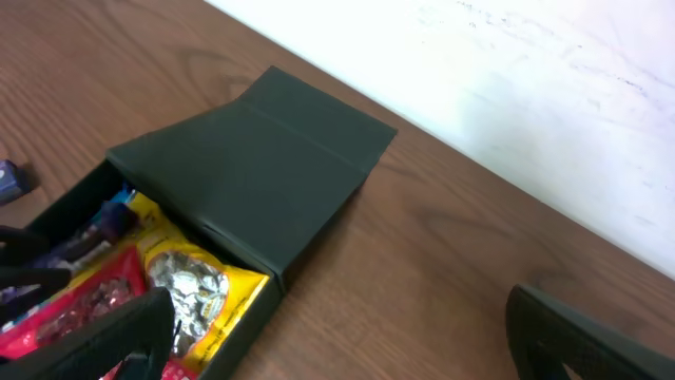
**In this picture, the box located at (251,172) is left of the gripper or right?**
left

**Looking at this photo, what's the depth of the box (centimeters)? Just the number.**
34.6

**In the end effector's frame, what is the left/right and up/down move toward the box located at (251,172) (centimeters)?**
left 8.5, then down 5.8

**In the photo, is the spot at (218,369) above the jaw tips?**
no

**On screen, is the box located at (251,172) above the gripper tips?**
yes

